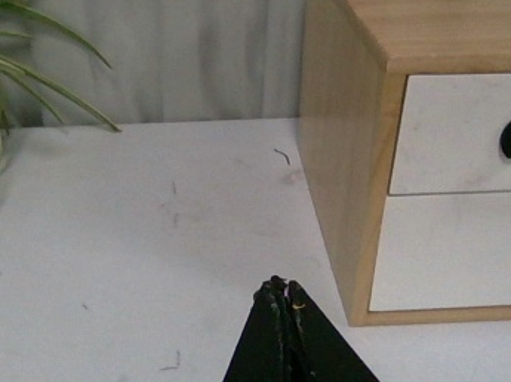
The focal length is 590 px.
finger-to-drawer at x=456, y=116 gap: 0.27 metres
